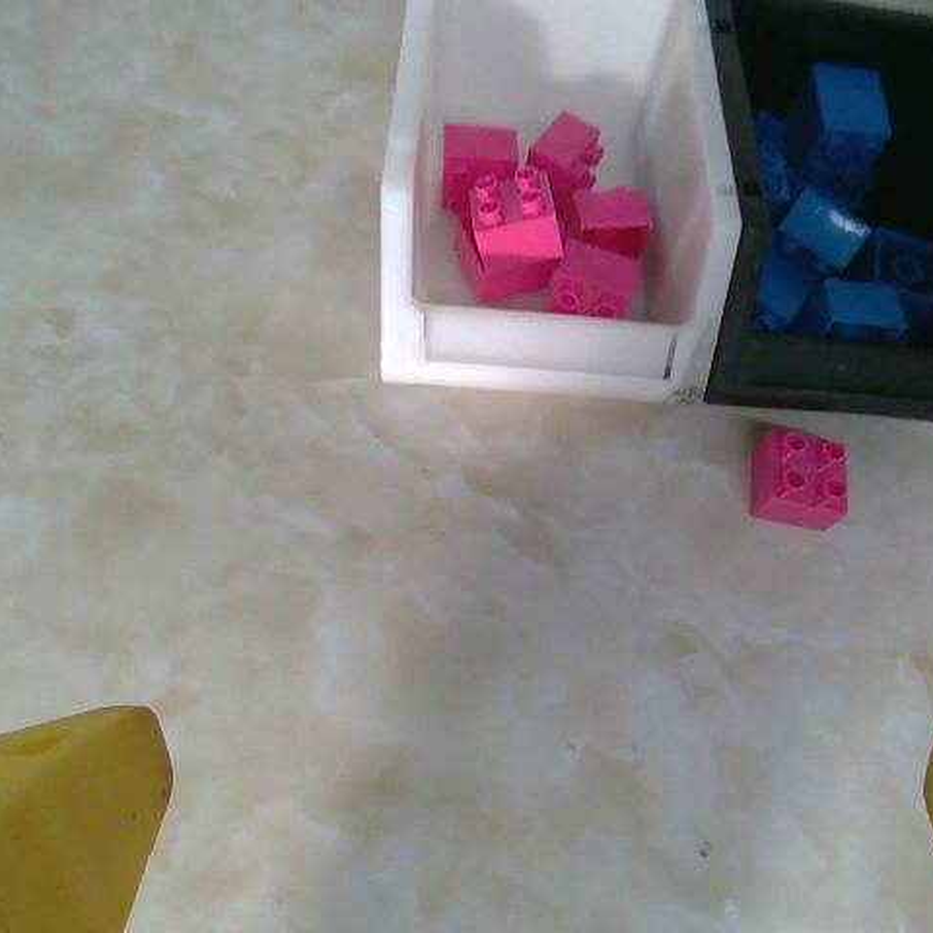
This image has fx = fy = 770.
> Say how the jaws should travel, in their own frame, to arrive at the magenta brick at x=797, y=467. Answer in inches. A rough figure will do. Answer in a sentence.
You'd move 4 inches right, 2 inches down and 8 inches forward.
